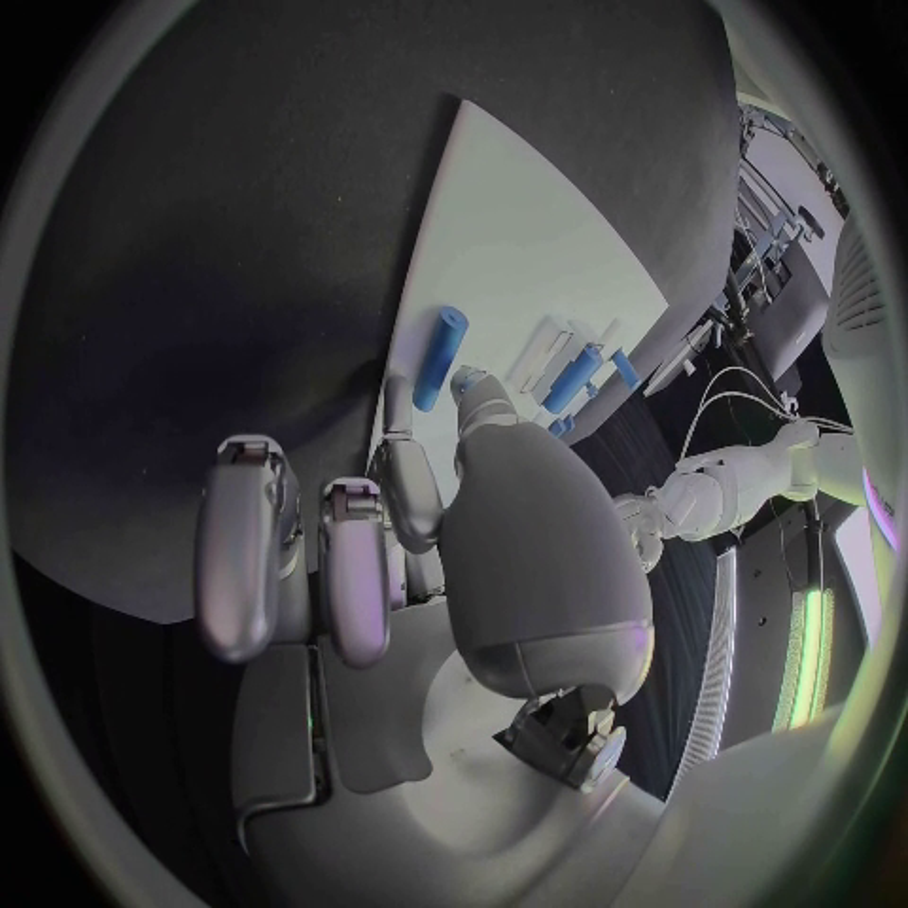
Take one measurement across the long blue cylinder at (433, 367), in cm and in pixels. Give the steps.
Physical size ≈ 4.9 cm
Edges: (417, 408), (457, 310)
Apparent size = √((457 − 417)² + (408 − 310)²) = 106 px
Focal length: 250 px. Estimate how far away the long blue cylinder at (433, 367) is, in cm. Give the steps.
Distance = focal length × physical size / apparent size = 250 × 4.9 / 106 = 11.6 cm
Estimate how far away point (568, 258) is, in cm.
12.0
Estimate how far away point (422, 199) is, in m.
0.073
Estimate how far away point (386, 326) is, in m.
0.109
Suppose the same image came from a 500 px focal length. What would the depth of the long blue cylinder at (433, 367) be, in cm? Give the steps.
Distance = focal length × physical size / apparent size = 500 × 4.9 / 106 = 23.1 cm
